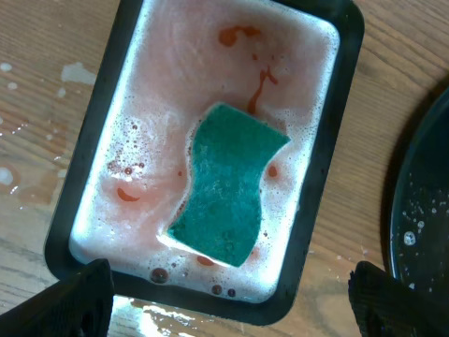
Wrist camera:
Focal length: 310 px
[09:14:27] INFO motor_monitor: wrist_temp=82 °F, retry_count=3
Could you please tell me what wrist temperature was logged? The logged wrist temperature was 82 °F.
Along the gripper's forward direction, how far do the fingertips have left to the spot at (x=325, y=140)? 7.2 inches ahead.
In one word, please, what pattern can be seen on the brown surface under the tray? Woodgrain
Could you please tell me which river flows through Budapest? The Danube flows through Budapest.
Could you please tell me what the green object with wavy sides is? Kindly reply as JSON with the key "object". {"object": "sponge"}
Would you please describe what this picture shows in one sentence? A green sponge lies in a dark-rimmed rectangular tray with soapy liquid and reddish smears, on a wet brown surface beside part of a dark round dish, with dark gripper fingers at the lower edges.
